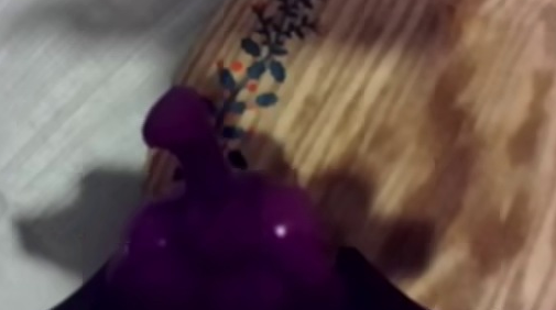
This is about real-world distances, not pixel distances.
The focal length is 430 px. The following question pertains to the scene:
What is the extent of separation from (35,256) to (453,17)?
18.7 centimetres

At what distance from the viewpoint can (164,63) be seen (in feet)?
0.473

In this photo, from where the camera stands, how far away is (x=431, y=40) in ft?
0.477

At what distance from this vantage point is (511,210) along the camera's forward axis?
0.155m

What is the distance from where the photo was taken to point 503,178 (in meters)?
0.153

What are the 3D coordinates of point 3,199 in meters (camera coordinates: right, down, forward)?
(-0.110, 0.017, 0.146)

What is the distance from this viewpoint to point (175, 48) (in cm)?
14.4

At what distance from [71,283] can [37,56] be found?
90mm

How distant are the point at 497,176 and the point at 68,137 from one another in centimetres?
16.4

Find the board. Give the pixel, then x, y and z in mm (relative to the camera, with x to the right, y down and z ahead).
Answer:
(444, 126), at (61, -11, 150)

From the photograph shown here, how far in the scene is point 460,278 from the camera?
0.156 m

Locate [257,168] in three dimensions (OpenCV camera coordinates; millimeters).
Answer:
(-7, 5, 144)

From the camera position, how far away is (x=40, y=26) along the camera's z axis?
141mm

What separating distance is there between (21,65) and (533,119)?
0.203 metres

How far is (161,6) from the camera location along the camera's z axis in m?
0.142
